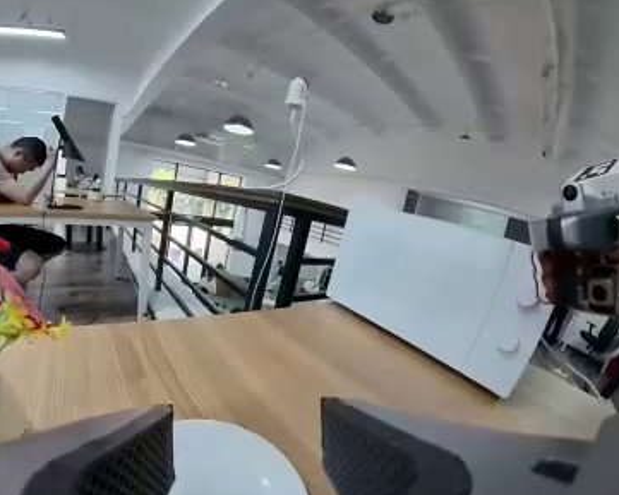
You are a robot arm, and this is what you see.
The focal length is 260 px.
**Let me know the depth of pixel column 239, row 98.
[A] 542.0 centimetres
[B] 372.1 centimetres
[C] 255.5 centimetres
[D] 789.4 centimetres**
[A]

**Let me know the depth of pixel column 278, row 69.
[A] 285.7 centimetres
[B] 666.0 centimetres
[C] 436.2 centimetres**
[C]

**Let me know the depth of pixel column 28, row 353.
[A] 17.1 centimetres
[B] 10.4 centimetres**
[A]

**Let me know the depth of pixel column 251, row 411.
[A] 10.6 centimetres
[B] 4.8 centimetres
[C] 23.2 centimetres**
[C]

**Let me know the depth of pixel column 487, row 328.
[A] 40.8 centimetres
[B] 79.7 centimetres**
[A]

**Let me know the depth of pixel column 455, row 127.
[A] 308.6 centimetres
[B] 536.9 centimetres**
[B]

